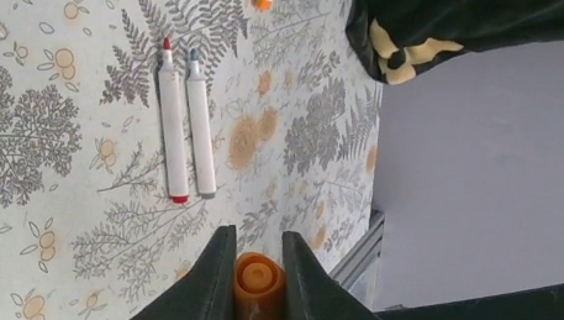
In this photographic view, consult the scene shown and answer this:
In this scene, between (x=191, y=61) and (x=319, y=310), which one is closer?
(x=319, y=310)

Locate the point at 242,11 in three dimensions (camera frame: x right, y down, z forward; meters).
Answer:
(-0.030, -0.113, 0.405)

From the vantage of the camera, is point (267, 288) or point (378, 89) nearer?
point (267, 288)

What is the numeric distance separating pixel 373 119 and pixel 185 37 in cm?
44.5

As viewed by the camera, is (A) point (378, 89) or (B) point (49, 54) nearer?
(B) point (49, 54)

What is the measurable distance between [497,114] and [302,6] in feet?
1.31

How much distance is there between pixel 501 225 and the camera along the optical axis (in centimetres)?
80.9

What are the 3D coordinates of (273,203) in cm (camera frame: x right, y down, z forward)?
(-0.9, 4.2, 51.5)

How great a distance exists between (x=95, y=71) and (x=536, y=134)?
0.65 meters

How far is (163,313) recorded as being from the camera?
0.08 metres

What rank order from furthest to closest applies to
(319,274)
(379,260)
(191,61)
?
(379,260), (191,61), (319,274)

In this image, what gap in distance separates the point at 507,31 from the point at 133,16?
1.462 feet

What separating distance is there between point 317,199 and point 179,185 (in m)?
0.28

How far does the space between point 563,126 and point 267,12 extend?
49.3cm

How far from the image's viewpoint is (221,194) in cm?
42.7

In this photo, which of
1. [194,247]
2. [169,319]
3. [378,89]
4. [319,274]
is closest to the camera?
[169,319]

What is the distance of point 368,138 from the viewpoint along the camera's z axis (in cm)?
74.5

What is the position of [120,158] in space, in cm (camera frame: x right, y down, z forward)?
(-9.7, -0.1, 31.6)

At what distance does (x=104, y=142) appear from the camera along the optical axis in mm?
303

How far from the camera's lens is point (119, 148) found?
1.032ft

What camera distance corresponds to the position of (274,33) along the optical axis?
1.496 feet

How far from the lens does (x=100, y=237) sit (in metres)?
0.31

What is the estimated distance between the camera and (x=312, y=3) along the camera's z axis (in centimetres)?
51.0
